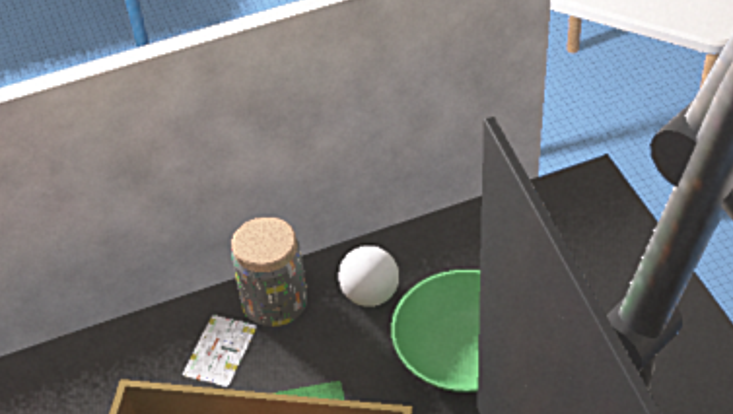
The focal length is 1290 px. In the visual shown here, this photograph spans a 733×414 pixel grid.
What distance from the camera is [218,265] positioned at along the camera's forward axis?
1750mm

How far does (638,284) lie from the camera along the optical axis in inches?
44.10

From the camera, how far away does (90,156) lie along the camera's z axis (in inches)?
60.33

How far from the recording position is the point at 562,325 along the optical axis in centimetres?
85.8

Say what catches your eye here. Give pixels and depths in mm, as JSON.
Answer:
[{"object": "ball", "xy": [368, 276], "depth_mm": 1403}]

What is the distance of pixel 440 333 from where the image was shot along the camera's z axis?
141.3cm

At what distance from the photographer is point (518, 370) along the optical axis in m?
1.003

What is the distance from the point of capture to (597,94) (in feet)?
9.127
